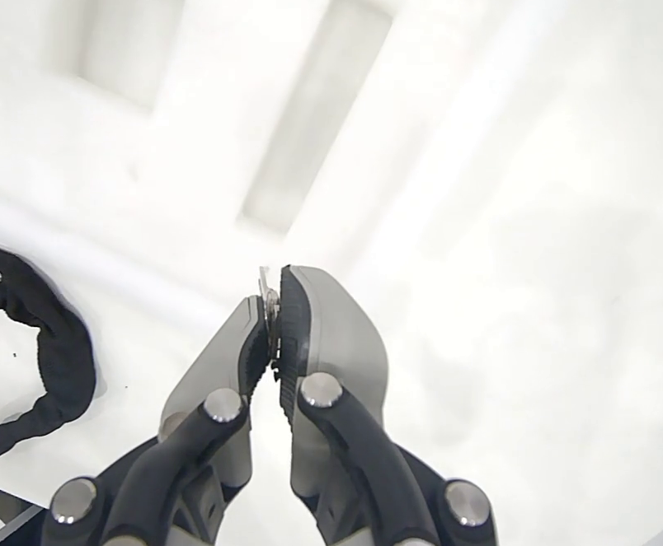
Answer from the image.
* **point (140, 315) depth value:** 23.1 cm
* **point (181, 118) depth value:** 15.6 cm
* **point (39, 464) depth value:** 28.9 cm
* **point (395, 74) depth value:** 15.1 cm
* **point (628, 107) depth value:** 18.3 cm
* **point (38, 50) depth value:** 14.5 cm
